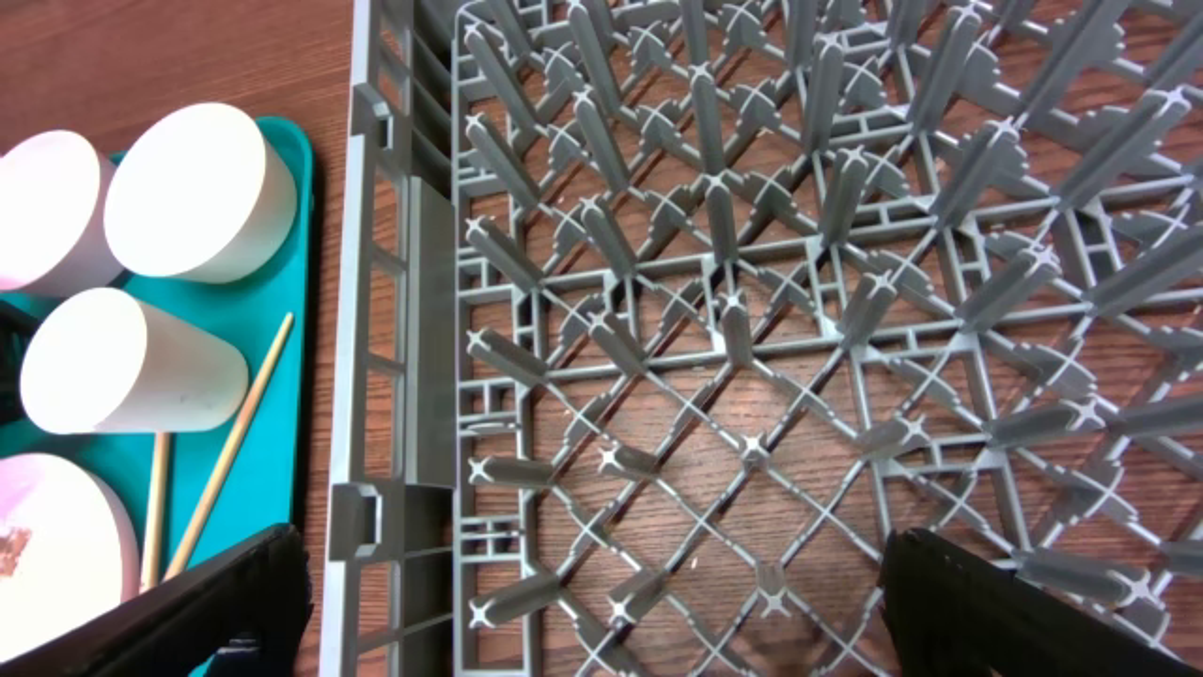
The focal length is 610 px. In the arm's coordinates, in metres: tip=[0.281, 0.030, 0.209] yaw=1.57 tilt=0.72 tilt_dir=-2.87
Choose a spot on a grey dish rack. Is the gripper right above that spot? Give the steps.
Grey dish rack: pixel (1083, 241)
Where the gripper would land: (696, 519)
Error right in the image ≈ 0.181 m
Error up in the image ≈ 0.124 m
Image right, in the arm's axes = (cos(yaw), sin(yaw)) = (cos(1.57), sin(1.57)) = (0.001, 1.000)
Image up, in the arm's axes = (-sin(yaw), cos(yaw)) = (-1.000, 0.001)
Move = error right × image right + error up × image up = 0.181 × (0.001, 1.000) + 0.124 × (-1.000, 0.001) = (-0.124, 0.181) m
New position = tip + move = (0.281, 0.030) + (-0.124, 0.181) = (0.157, 0.211) m
Length of the move = √((-0.124)² + 0.181²) = 0.219 m
Lined up (within 0.02 m)? 0.219 ≥ 0.02, so no
